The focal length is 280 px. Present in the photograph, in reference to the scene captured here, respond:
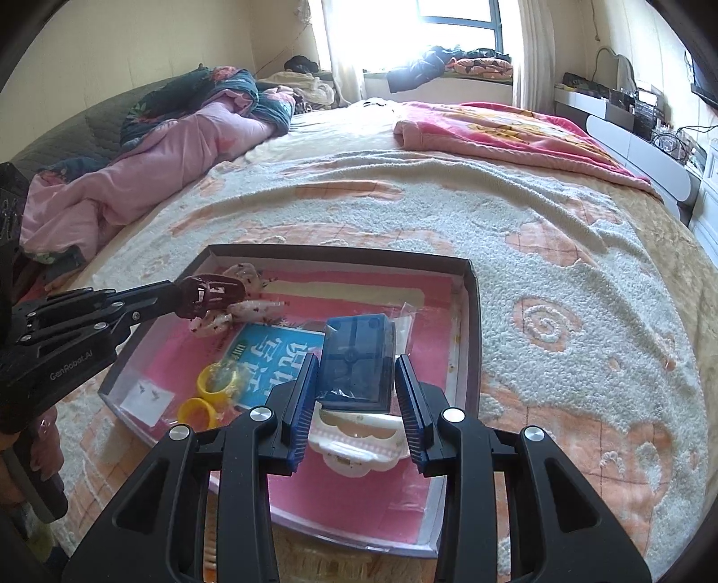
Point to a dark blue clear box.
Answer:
(356,358)

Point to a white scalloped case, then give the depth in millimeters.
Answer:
[359, 441], 141 millimeters

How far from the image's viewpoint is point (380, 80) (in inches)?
77.14

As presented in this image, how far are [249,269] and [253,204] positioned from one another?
23.3 cm

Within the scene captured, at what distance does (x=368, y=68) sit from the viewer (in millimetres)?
1980

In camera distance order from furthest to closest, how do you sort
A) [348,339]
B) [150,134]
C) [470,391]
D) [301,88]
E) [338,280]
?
[301,88]
[150,134]
[338,280]
[470,391]
[348,339]

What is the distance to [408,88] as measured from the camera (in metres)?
1.94

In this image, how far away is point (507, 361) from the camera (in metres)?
0.19

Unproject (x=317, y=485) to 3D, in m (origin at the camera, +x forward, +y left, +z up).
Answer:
(0.146, 0.025, -0.123)

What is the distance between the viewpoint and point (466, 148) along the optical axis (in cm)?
49.5

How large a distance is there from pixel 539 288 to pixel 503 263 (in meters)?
0.05

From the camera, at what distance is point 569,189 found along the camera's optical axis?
1.231ft

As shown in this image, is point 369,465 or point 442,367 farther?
point 442,367

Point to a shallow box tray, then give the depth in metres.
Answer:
[471, 315], 0.195 metres

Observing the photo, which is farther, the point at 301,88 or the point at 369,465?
the point at 301,88

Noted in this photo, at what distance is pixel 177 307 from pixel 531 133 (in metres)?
0.91

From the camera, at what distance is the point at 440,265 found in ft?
0.78

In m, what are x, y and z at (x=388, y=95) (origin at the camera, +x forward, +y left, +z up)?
(2.037, -0.296, 1.820)

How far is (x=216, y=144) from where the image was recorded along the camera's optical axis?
0.71 metres

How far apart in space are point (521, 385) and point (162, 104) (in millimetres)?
1451
